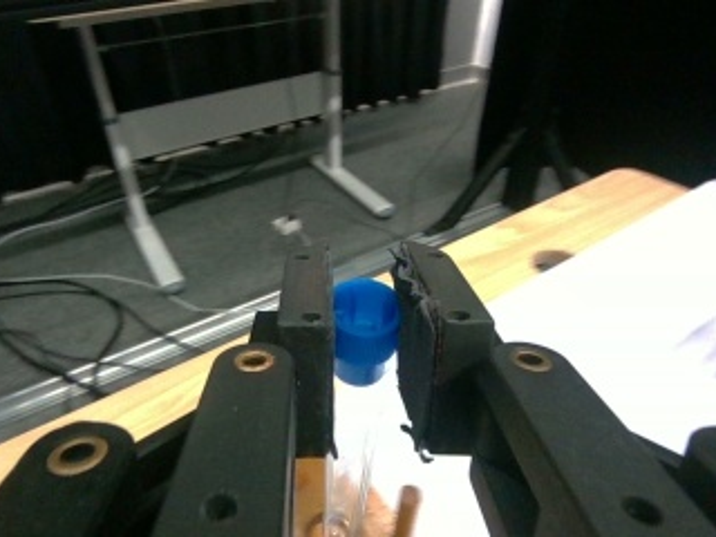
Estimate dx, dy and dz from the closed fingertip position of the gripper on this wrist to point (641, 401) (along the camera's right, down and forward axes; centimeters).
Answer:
(18.7, 8.1, 22.3)

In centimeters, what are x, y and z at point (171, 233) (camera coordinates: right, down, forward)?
(-63.3, -11.7, 159.8)

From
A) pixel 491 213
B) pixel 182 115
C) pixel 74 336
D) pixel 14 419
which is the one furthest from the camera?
pixel 491 213

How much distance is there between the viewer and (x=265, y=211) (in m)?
1.71

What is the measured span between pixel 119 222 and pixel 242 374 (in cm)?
179.8

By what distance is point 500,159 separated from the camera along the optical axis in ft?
5.07

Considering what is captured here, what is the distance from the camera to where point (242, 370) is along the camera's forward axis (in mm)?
67

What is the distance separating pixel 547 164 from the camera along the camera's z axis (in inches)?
61.35

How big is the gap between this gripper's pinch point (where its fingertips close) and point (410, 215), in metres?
1.60

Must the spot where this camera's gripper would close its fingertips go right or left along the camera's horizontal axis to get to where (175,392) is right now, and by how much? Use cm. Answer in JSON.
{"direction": "left", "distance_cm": 13.7}

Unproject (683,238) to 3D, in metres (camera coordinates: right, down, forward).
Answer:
(0.311, -0.029, 0.492)

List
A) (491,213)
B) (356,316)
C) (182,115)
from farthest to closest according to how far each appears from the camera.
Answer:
(491,213) > (182,115) > (356,316)

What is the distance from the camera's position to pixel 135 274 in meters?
1.43

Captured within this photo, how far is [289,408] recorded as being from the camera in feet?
0.20

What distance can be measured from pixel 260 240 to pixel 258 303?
309 millimetres

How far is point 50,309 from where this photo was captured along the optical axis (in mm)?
1297

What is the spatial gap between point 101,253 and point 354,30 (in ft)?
4.75

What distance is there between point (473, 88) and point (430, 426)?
114.42 inches

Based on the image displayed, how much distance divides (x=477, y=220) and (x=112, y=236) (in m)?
1.22

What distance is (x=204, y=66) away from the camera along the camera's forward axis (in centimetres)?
174.4

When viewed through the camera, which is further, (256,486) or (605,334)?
(605,334)

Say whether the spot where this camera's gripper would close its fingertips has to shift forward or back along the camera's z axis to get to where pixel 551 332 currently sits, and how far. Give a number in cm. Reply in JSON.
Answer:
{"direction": "forward", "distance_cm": 27.3}

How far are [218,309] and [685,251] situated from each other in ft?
3.58

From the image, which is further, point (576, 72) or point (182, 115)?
point (182, 115)

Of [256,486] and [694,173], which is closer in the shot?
[256,486]

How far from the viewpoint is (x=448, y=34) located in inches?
100.65

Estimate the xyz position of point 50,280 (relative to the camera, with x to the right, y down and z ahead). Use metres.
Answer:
(-0.930, 0.037, 1.390)
